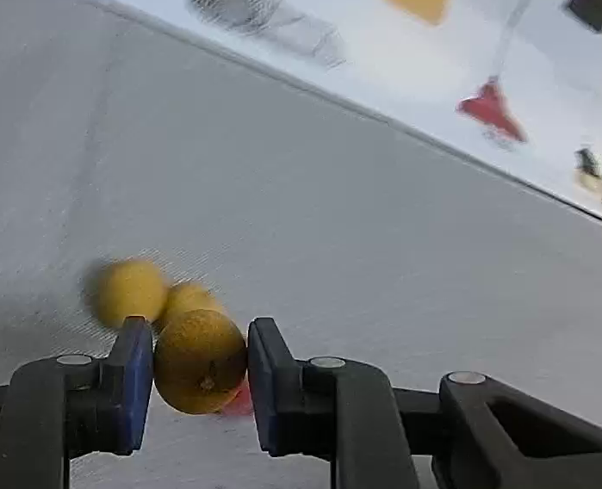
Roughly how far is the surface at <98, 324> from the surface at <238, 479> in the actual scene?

Approx. 8.5 cm.

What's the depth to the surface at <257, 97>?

Approx. 38.1 cm.

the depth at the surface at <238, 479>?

Approx. 24.7 cm.

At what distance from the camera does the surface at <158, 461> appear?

Approx. 23.2 cm.

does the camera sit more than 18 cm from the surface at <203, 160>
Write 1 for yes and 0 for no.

1

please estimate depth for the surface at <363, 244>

Approx. 36.1 cm.

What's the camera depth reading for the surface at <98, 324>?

Approx. 24.8 cm.

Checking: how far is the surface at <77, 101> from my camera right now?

Approx. 30.1 cm.

